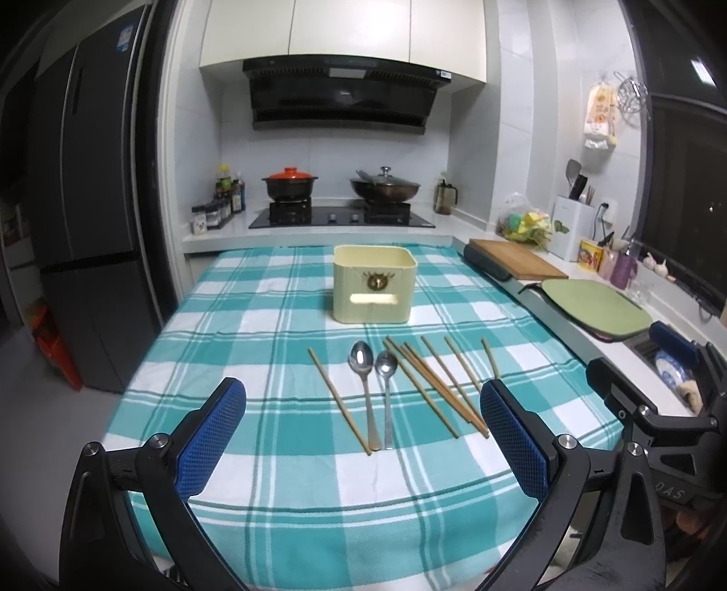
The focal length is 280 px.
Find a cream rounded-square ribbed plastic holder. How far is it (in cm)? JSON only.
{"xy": [375, 280], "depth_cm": 51.8}
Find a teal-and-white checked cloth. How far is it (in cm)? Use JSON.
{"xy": [294, 505], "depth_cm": 23.3}
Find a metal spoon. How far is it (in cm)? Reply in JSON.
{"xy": [362, 356], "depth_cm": 44.6}
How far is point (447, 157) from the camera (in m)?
1.407
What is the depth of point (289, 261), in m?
0.850
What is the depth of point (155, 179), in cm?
67.2
